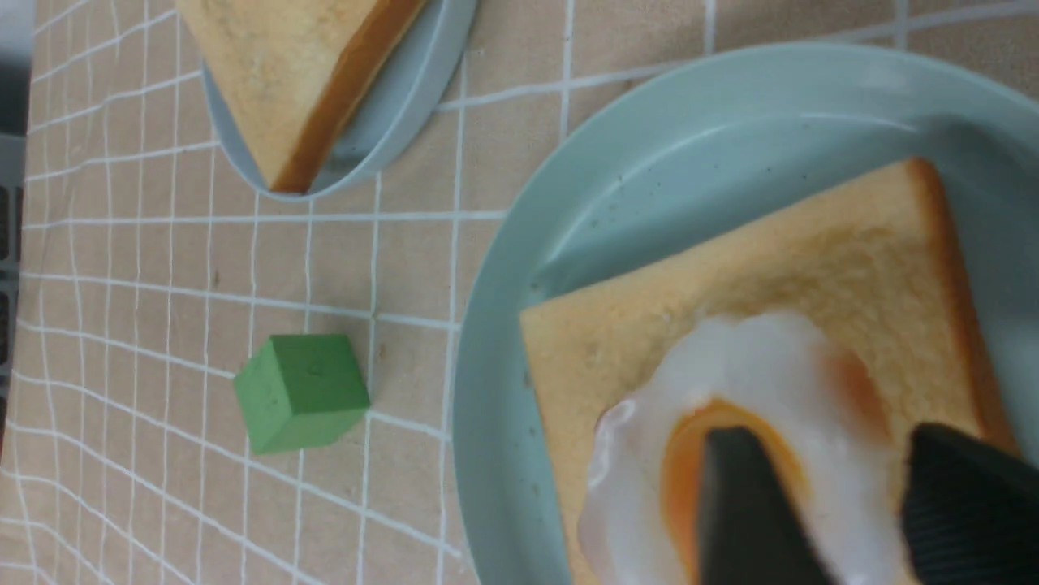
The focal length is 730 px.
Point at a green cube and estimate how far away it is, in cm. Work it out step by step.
Location: (301, 392)
Opposite edges: (241, 406), (360, 373)
Span in the image = sqrt((360 - 241)^2 + (406 - 373)^2) = 123 px
Physical span ≈ 4.8 cm
Depth = focal length * physical span / span in the image = 730 * 4.8 / 123 = 28.5 cm
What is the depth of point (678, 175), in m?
0.20
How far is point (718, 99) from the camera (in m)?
0.18
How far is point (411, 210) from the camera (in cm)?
27.6
